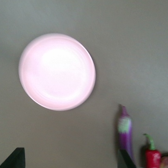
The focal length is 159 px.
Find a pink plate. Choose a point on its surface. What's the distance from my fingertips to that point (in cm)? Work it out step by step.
Where the fingertips would meet: at (71, 158), depth ≈ 16.4 cm
Pink plate: at (56, 71), depth ≈ 43.2 cm
Ahead = object depth − fingertip depth = 43.2 − 16.4 = 26.8 cm
Right of the fingertips ≈ -5.7 cm
Down from the fingertips ≈ -13.5 cm
Distance = √(ahead² + right² + down²) = √(26.8² + (-5.7)² + (-13.5)²) = 30.5 cm
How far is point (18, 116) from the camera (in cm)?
47.7
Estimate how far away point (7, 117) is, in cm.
47.8
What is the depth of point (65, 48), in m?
0.415
